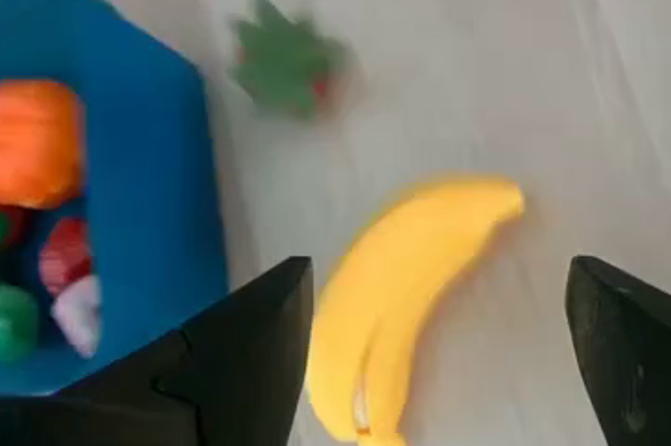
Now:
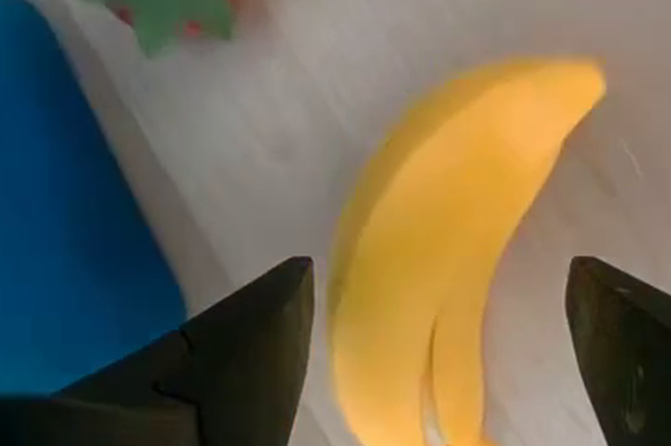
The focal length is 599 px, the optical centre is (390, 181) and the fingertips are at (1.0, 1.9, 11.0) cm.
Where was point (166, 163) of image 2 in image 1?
[246, 191]
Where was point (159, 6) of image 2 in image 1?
[272, 93]
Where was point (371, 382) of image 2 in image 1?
[325, 365]
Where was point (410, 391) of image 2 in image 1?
[348, 378]
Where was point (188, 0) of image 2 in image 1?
[289, 94]
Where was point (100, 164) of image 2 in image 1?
[205, 181]
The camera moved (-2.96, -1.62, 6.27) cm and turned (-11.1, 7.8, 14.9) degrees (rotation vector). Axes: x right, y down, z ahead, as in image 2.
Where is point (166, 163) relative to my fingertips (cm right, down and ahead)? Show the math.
Same point in image 1: (246, 191)
Lens distortion: small
With the camera's turn undone = (246, 191) rotated by (11.1, -7.8, -14.9) degrees = (148, 123)
Disparity in y = 123 - 163 = -40 px
Pixels from centre = 123 - 181 = -58 px
Depth = (focal length * move down - pixels from centre * move ahead) / disparity = (599 * (-1.62) - (-58) * 6.27) / (-40) = (-970.38 - (-363.66)) / (-40) = -606.72 / (-40) = 15.2 cm
Right of the camera = (x - centre x) * depth / focal length = (166 - 390) * 15.2 / 599 = -5.7 cm
Down from the camera = (y - centre y) * depth / focal length = (163 - 181) * 15.2 / 599 = -0.5 cm
Offset = (right, down, depth) - fingertips = (-5.7, -0.5, 15.2) - (1.0, 1.9, 11.0) = (-6.7, -2.4, 4.2) cm
If I closed now, would that point be between the fingertips? no
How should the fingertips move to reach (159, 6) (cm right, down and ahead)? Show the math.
Same point in image 1: (272, 93)
Lens distortion: small, but the parallax is too slight for a reliable depth
Depth by eye ≈ 11.9 cm
Right of the camera = (x - centre x) * depth / focal length = (159 - 390) * 11.9 / 599 = -4.6 cm
Down from the camera = (y - centre y) * depth / focal length = (6 - 181) * 11.9 / 599 = -3.5 cm
Offset = (right, down, depth) - fingertips = (-4.6, -3.5, 11.9) - (1.0, 1.9, 11.0) = (-5.6, -5.4, 0.9) cm
If I closed now, would that point be between the fingertips? no
